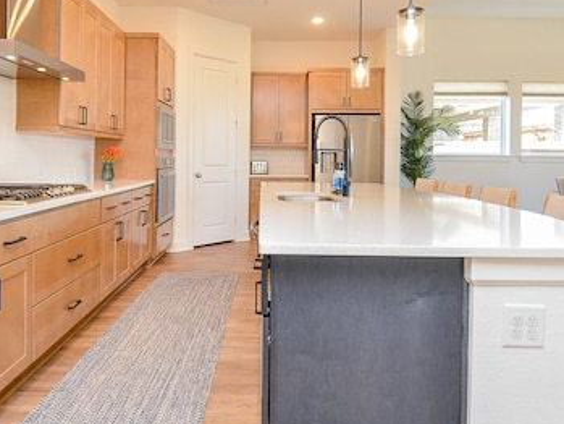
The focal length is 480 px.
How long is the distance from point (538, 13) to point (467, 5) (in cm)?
123

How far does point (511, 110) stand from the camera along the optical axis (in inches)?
287

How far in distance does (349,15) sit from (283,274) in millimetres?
5223

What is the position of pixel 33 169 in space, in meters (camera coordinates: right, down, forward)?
(-1.87, -0.33, 3.45)

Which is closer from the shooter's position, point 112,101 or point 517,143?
point 112,101

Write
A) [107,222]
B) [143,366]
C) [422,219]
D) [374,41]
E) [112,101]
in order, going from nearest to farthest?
1. [422,219]
2. [143,366]
3. [107,222]
4. [112,101]
5. [374,41]

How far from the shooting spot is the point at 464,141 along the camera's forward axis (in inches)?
292

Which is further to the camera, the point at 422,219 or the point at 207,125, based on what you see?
the point at 207,125

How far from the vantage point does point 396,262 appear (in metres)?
1.37

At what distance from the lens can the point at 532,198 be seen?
7.40m

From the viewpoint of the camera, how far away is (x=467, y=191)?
335 centimetres

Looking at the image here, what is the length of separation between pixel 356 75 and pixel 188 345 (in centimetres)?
245

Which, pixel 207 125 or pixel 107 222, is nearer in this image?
pixel 107 222

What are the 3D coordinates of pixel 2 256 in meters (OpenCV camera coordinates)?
(-1.16, 0.18, 1.93)

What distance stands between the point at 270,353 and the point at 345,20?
5.51 metres

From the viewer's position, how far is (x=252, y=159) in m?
7.04

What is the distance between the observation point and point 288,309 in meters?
1.38

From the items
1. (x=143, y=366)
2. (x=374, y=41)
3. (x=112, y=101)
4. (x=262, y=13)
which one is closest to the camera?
(x=143, y=366)

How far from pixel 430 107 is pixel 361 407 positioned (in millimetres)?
6579

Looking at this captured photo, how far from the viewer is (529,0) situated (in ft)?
20.3

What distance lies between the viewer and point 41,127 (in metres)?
3.14

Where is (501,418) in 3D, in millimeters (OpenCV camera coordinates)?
(602, 560, 1404)

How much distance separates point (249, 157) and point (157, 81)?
2266 mm
